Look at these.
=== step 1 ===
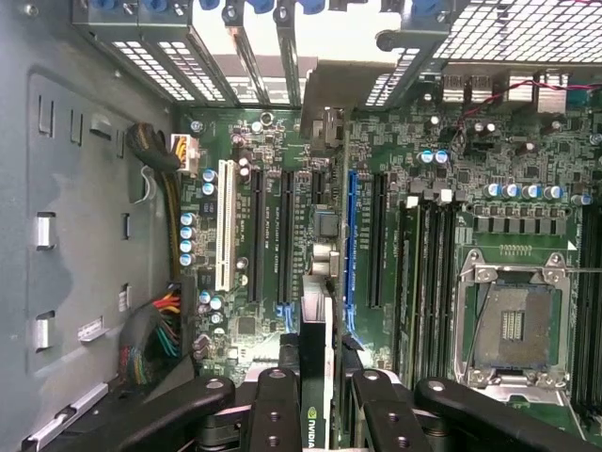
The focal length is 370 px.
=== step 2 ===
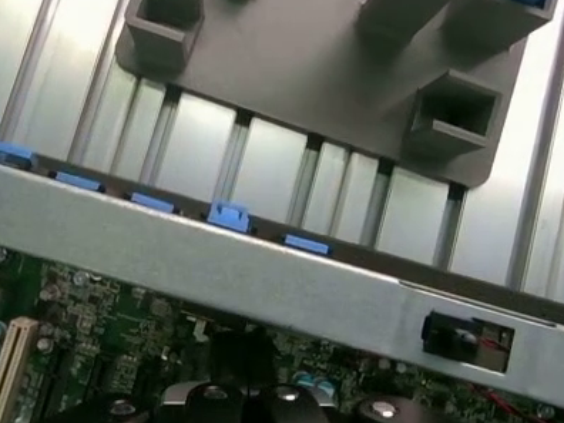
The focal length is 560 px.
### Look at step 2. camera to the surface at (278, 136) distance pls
296 millimeters.

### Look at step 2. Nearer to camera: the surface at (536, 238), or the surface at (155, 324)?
The surface at (155, 324).

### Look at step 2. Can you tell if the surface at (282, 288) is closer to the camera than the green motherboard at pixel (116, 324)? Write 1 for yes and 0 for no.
1

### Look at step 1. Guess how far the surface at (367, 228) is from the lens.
251 millimeters.

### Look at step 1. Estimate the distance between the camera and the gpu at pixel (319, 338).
127 millimeters.

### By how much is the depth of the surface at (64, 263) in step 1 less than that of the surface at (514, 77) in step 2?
165 millimeters.

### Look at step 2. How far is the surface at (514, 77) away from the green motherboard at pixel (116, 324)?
245 millimeters.

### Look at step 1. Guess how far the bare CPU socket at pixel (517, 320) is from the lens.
251 millimeters.

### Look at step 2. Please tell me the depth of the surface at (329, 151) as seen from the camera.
300 millimeters.

